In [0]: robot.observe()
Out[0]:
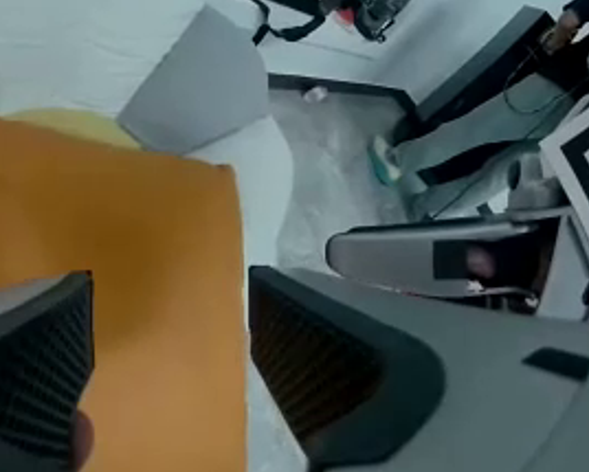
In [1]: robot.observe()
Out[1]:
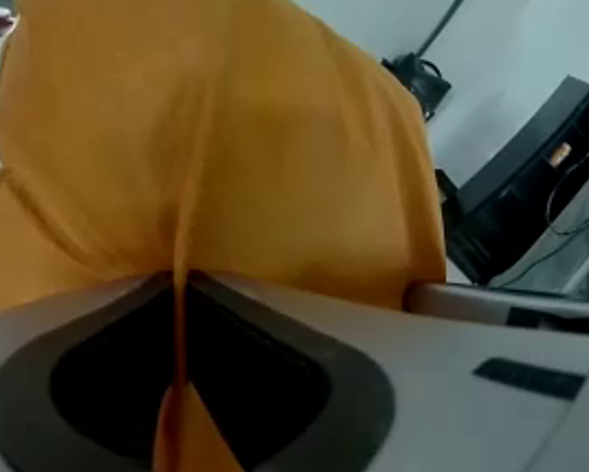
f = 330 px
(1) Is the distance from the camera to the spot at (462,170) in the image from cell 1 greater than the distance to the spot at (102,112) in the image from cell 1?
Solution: yes
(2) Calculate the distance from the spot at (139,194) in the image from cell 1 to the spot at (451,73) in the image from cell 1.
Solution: ~165.5 centimetres
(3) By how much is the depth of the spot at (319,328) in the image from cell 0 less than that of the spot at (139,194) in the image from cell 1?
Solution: 2.5 centimetres
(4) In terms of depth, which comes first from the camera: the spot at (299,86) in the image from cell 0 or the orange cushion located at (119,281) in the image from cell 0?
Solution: the orange cushion located at (119,281) in the image from cell 0
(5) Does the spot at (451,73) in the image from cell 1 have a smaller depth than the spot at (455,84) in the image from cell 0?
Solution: yes
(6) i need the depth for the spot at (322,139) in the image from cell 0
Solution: ~148.0 centimetres
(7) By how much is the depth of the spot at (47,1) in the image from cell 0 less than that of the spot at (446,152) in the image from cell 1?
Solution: 185.8 centimetres
